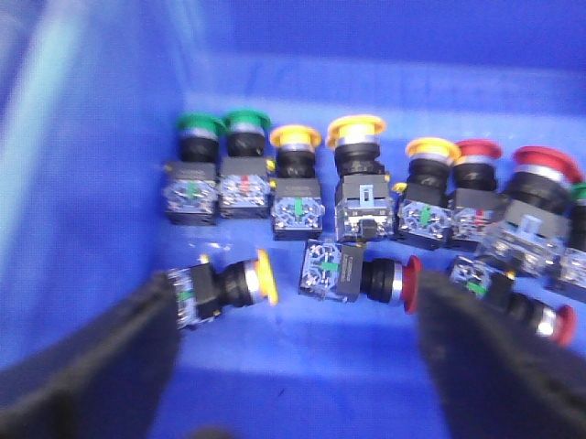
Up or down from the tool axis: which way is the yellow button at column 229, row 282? It's down.
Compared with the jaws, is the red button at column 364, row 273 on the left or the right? From what I can see, right.
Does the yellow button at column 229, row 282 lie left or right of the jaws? Going by the photo, left.
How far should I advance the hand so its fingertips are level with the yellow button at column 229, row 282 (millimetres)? Around 141 millimetres forward.
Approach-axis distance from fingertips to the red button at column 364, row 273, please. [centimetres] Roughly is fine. Looks like 15 centimetres.
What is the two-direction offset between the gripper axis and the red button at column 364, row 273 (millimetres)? Move 47 millimetres right and 69 millimetres down.
